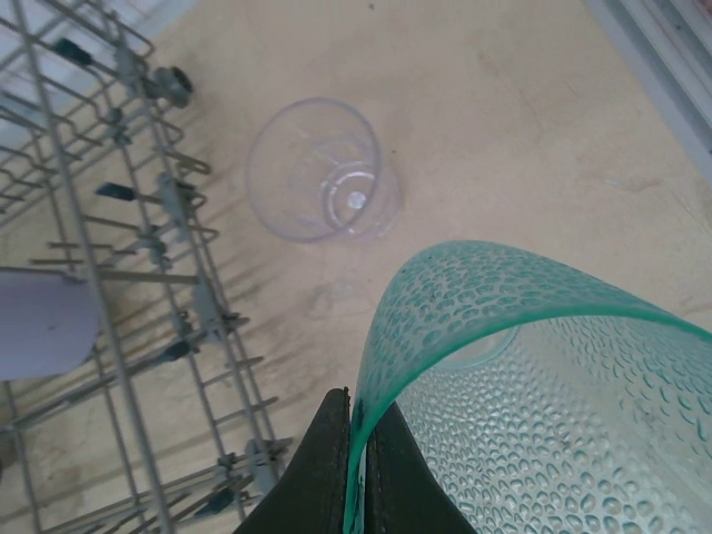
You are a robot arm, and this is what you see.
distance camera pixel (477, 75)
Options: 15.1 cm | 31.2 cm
31.2 cm
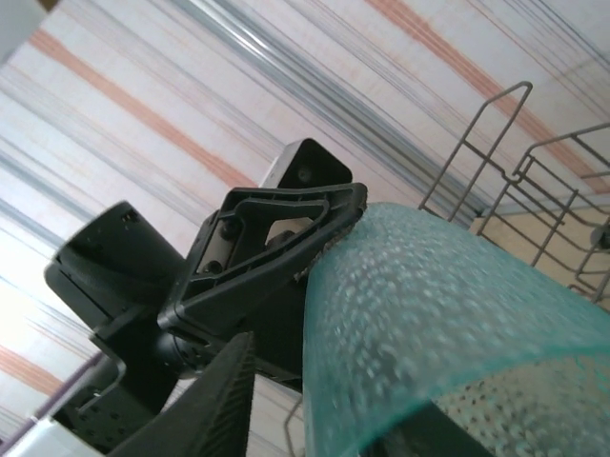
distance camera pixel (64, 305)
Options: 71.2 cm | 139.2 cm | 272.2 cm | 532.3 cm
71.2 cm
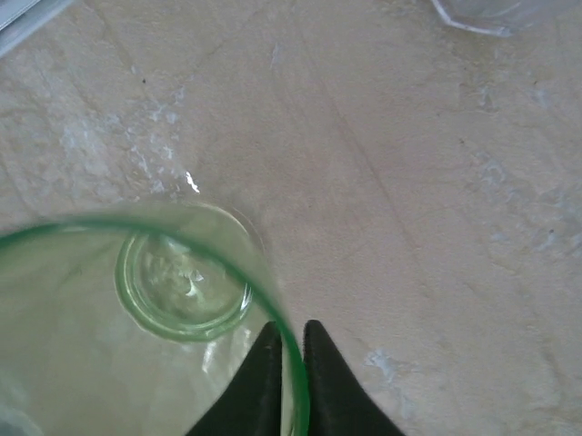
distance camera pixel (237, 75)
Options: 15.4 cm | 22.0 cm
15.4 cm
